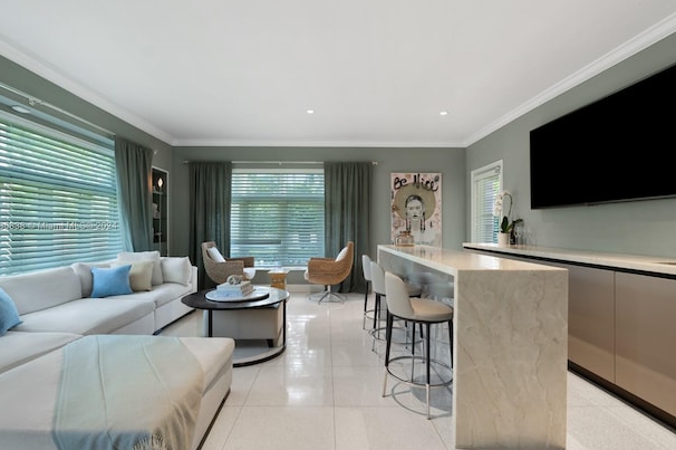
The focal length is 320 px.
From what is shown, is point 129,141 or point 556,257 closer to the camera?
point 556,257

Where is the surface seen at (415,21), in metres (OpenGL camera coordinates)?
(0.56, 1.48, -2.34)

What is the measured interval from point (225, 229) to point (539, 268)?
4.91m

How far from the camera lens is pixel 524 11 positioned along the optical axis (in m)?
2.24

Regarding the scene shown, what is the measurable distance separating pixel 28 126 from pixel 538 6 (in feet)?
14.4

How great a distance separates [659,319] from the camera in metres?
1.89

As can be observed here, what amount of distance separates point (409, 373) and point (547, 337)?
1.17 m

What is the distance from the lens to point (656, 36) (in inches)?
96.7

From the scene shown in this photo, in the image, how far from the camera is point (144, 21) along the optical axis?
91.5 inches

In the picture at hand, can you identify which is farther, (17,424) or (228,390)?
(228,390)

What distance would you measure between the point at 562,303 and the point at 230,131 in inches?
189

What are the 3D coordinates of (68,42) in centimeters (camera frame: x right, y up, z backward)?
(-224, 151, -260)

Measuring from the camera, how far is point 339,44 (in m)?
2.62

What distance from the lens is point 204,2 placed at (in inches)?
83.5

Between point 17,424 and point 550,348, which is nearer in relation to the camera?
point 17,424

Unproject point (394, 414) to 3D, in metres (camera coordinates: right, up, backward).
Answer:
(0.35, -1.19, -1.99)

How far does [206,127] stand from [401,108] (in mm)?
2936

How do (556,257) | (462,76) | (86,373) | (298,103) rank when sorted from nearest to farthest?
1. (86,373)
2. (556,257)
3. (462,76)
4. (298,103)

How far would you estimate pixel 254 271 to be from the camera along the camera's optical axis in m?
4.96

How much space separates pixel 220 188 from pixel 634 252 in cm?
539

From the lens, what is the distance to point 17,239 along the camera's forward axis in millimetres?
2859

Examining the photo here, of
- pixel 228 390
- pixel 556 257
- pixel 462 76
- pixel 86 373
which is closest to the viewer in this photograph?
pixel 86 373

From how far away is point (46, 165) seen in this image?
319 cm
